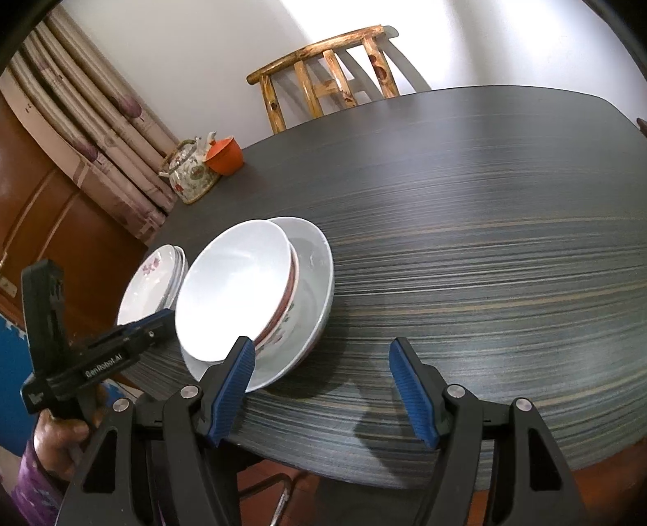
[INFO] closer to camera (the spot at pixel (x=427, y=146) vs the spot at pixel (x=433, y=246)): spot at pixel (x=433, y=246)
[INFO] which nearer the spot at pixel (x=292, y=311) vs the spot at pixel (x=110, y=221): spot at pixel (x=292, y=311)
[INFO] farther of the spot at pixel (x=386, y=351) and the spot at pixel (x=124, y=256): spot at pixel (x=124, y=256)
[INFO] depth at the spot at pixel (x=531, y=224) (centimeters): 17.1
